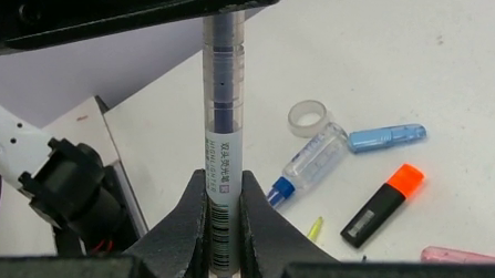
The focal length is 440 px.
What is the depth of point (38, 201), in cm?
46.8
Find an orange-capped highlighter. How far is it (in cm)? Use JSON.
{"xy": [408, 177], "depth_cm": 45.1}
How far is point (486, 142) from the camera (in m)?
0.46
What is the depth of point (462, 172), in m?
0.45
